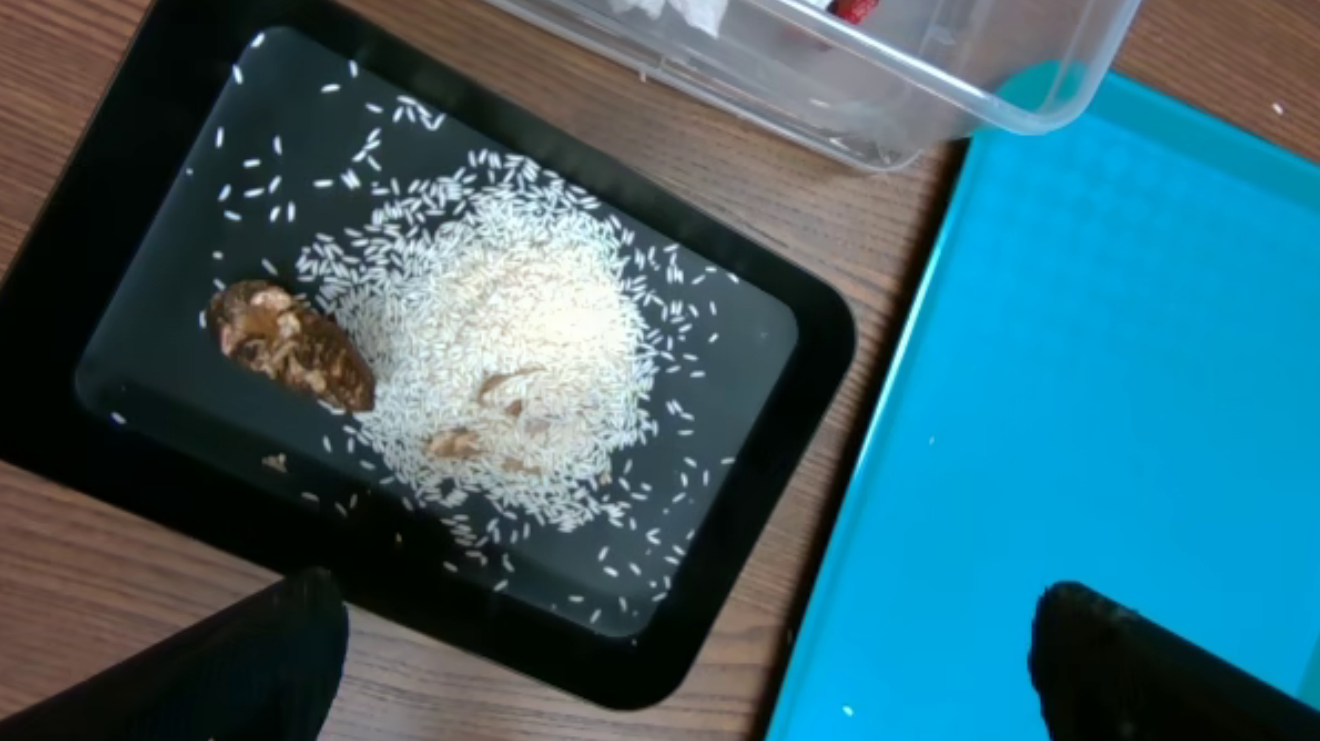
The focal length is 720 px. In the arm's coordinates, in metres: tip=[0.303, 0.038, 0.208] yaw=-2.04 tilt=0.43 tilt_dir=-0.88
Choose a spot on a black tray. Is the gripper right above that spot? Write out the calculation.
Black tray: pixel (114, 265)
Spot straight below the gripper: (599, 402)
Gap right in the picture ≈ -0.178 m
Gap up in the picture ≈ 0.053 m
Picture right, in the arm's axes = (cos(yaw), sin(yaw)) = (cos(-2.04), sin(-2.04)) = (-0.452, -0.892)
Picture up, in the arm's axes = (-sin(yaw), cos(yaw)) = (0.892, -0.452)
Move = gap right × picture right + gap up × picture up = -0.178 × (-0.452, -0.892) + 0.053 × (0.892, -0.452) = (0.128, 0.135) m
Target = tip + move = (0.303, 0.038) + (0.128, 0.135) = (0.431, 0.173) m
Distance to move = √(0.128² + 0.135²) = 0.186 m
Lined up (within 0.02 m)? 0.186 ≥ 0.02, so no
